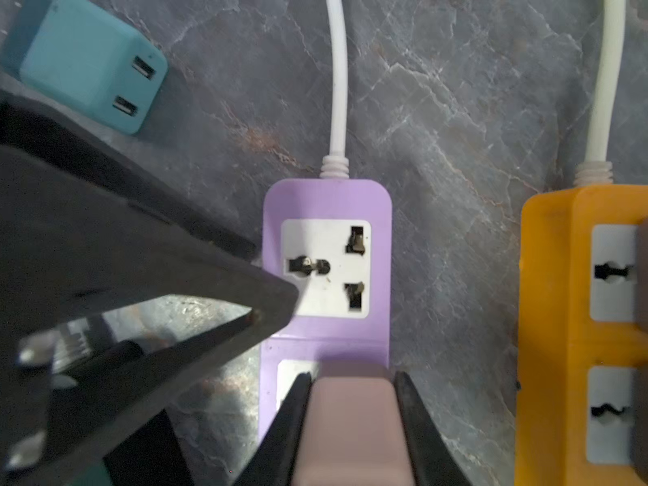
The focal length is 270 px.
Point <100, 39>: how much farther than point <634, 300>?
About 1.1 inches

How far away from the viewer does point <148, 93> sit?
About 5.4 inches

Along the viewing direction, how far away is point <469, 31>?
About 4.9 inches

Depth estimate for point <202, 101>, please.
About 5.5 inches

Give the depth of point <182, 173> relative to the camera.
About 5.6 inches

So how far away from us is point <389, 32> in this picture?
About 5.1 inches

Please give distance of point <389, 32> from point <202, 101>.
About 3.9 inches

